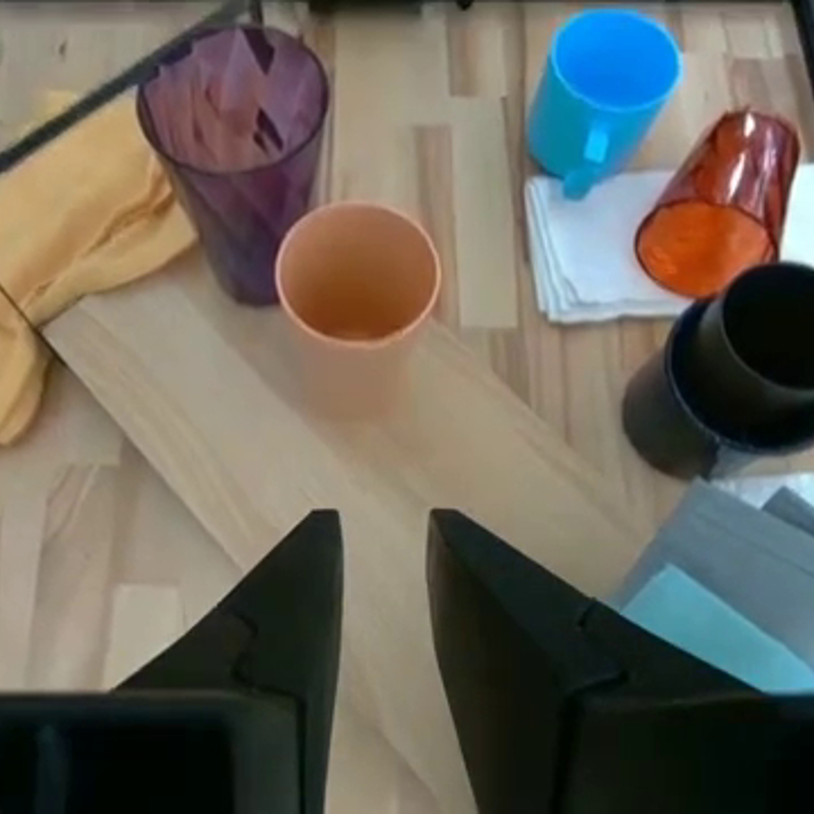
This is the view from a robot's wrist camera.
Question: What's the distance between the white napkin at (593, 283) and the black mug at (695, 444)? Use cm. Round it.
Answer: Measured point to point, the white napkin at (593, 283) and the black mug at (695, 444) are 15cm apart.

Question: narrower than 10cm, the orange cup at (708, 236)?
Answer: yes

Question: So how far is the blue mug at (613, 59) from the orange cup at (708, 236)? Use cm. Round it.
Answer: A string stretched from the blue mug at (613, 59) to the orange cup at (708, 236) would measure 15cm.

